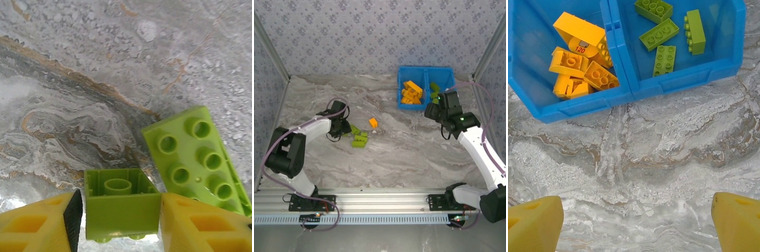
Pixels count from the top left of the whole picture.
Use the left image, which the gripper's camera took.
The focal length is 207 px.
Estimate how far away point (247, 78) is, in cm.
12.0
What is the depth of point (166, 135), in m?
0.09
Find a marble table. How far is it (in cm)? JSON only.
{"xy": [50, 94], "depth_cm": 10.3}
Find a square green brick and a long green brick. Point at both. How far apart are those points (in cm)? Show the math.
Square green brick: at (121, 206), depth ≈ 8.4 cm
Long green brick: at (196, 157), depth ≈ 9.5 cm
Difference across the image ≈ 4.0 cm
Depth difference = 9.5 - 8.4 = 1.1 cm
Total distance = √(difference across the image² + depth difference²) = √(4.0² + 1.1²) = 4.1 cm
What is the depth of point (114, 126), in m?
0.11
